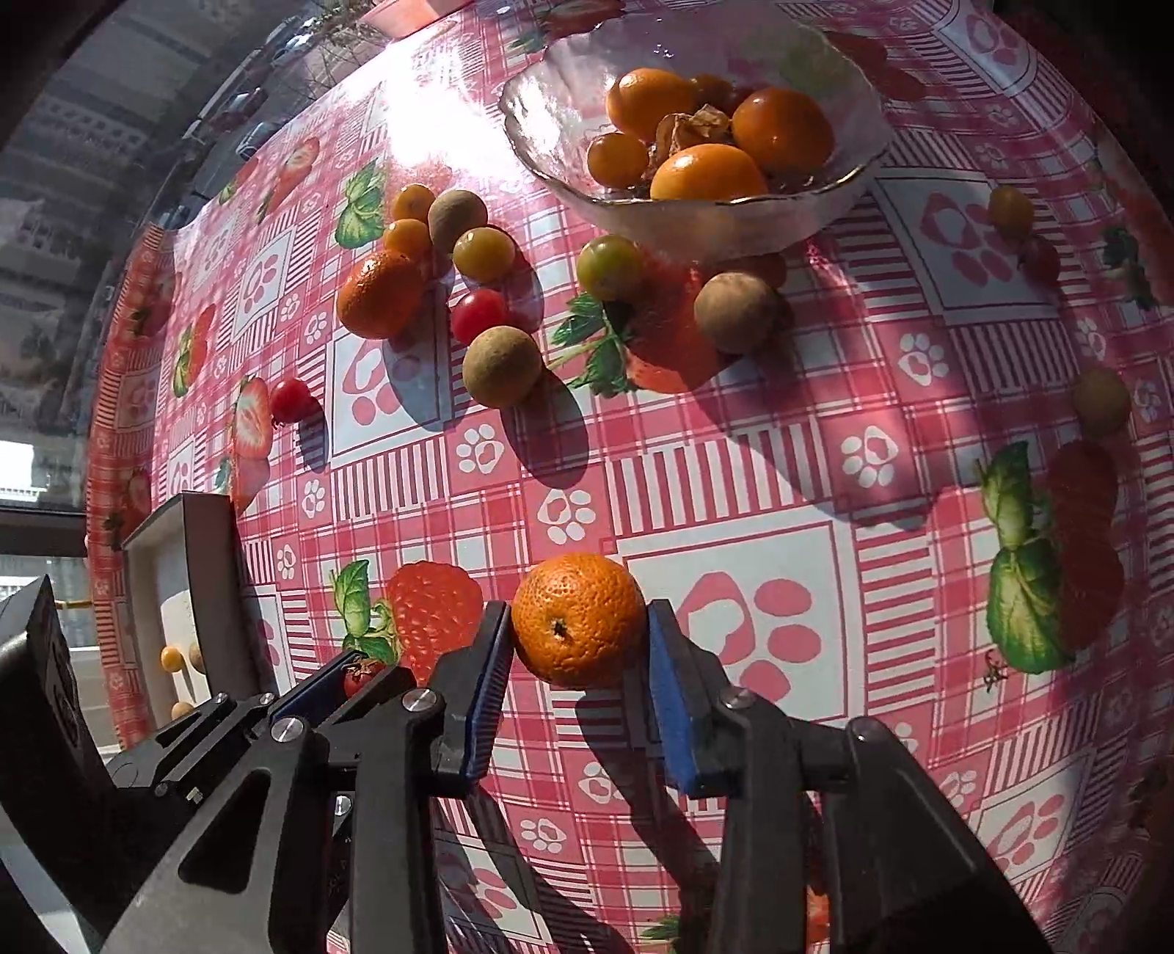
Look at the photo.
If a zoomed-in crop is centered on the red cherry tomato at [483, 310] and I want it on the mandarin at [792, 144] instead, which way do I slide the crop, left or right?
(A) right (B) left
A
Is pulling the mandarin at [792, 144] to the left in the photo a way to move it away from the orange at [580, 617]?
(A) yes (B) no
B
